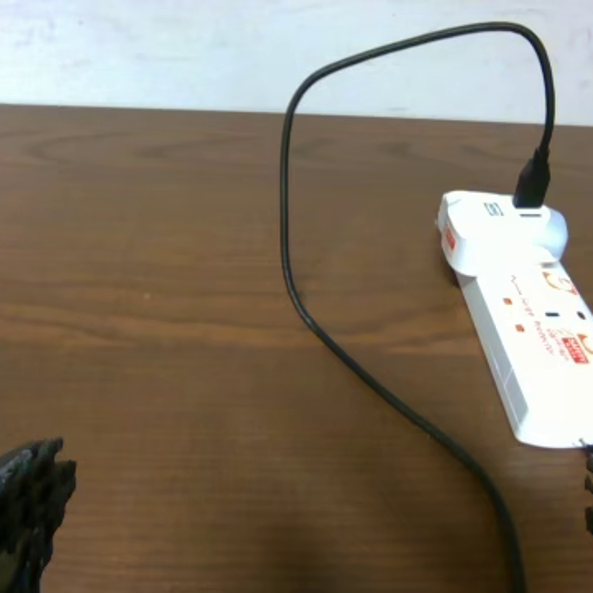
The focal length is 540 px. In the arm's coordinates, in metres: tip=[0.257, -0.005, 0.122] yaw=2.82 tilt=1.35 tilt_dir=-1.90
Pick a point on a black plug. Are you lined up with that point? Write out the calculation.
Black plug: pixel (536, 178)
Going straight down, the gripper lands: below the picture
Offset right in the picture ≈ 0.126 m
Offset up in the picture ≈ 0.229 m
Picture right, in the arm's axes = (cos(yaw), sin(yaw)) = (cos(2.82), sin(2.82)) = (-0.949, 0.316)
Picture up, in the arm's axes = (-sin(yaw), cos(yaw)) = (-0.316, -0.949)
Move = offset right × picture right + offset up × picture up = 0.126 × (-0.949, 0.316) + 0.229 × (-0.316, -0.949) = (-0.192, -0.178) m
New position = tip + move = (0.257, -0.005) + (-0.192, -0.178) = (0.065, -0.183) m
Distance to move = √((-0.192)² + (-0.178)²) = 0.262 m
Lined up (within 0.02 m)? 0.262 ≥ 0.02, so no
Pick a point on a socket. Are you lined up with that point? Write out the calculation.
Socket: pixel (542, 356)
Going straight down, the gripper lands: below the picture
Offset right in the picture ≈ 0.111 m
Offset up in the picture ≈ 0.132 m
Picture right, in the arm's axes = (cos(yaw), sin(yaw)) = (cos(2.82), sin(2.82)) = (-0.949, 0.316)
Picture up, in the arm's axes = (-sin(yaw), cos(yaw)) = (-0.316, -0.949)
Move = offset right × picture right + offset up × picture up = 0.111 × (-0.949, 0.316) + 0.132 × (-0.316, -0.949) = (-0.147, -0.090) m
New position = tip + move = (0.257, -0.005) + (-0.147, -0.090) = (0.110, -0.095) m
Distance to move = √((-0.147)² + (-0.090)²) = 0.172 m
Lined up (within 0.02 m)? 0.172 ≥ 0.02, so no
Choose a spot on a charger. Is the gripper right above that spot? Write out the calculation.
Charger: pixel (284, 247)
Going straight down, the gripper lands: below the picture
Offset right in the picture ≈ -0.019 m
Offset up in the picture ≈ 0.248 m
Picture right, in the arm's axes = (cos(yaw), sin(yaw)) = (cos(2.82), sin(2.82)) = (-0.949, 0.316)
Picture up, in the arm's axes = (-sin(yaw), cos(yaw)) = (-0.316, -0.949)
Move = offset right × picture right + offset up × picture up = -0.019 × (-0.949, 0.316) + 0.248 × (-0.316, -0.949) = (-0.060, -0.241) m
New position = tip + move = (0.257, -0.005) + (-0.060, -0.241) = (0.197, -0.246) m
Distance to move = √((-0.060)² + (-0.241)²) = 0.248 m
Lined up (within 0.02 m)? 0.248 ≥ 0.02, so no
